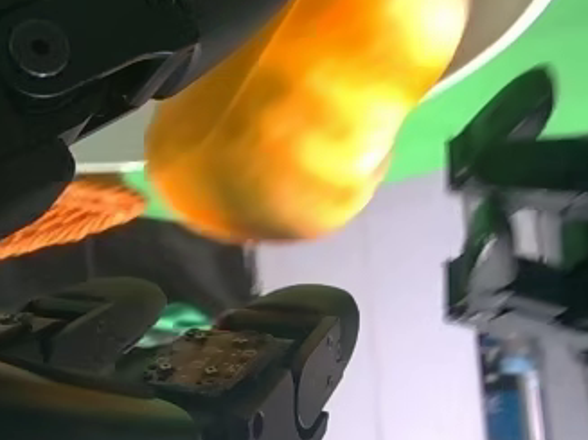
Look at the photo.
What's the spatial distance between the roll at (326, 60) and the point at (554, 198)? Approx. 186 millimeters
Please estimate how far the point at (187, 297) lies from the point at (497, 133). Approx. 799 millimeters
Given 59 millimeters, is the roll at (326, 60) nearer the camera than that? No
Looking at this photo, what's the depth of the point at (218, 302)? Approx. 1105 millimeters
Which is closer: the point at (187, 268), the point at (572, 162)? The point at (572, 162)
The point at (497, 133) is how far from the camera? Approx. 320 millimeters
i need the depth for the point at (554, 198) Approx. 297 millimeters
what is distance of the point at (585, 282) to the camera Approx. 318 millimeters
